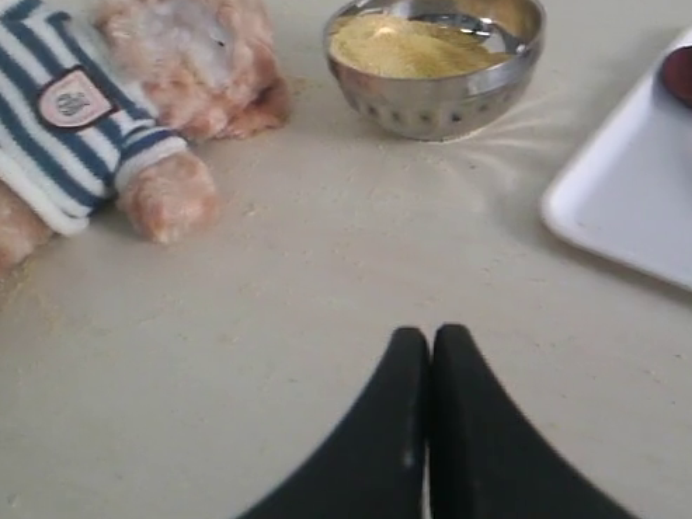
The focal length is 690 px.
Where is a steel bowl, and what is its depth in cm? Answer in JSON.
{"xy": [435, 108], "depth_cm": 39.3}
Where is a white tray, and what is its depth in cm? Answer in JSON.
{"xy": [644, 198], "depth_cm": 38.5}
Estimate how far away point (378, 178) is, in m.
0.421
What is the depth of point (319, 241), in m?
0.382
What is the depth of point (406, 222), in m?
0.389
